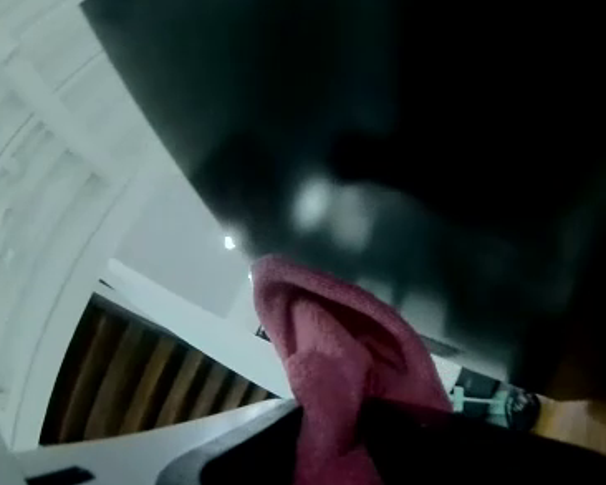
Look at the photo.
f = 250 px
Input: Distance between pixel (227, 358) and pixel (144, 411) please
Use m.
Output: The distance is about 1.42 m.
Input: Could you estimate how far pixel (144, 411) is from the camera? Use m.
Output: Its depth is about 1.65 m.
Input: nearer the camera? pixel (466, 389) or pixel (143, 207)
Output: It looks like pixel (466, 389) is nearer.
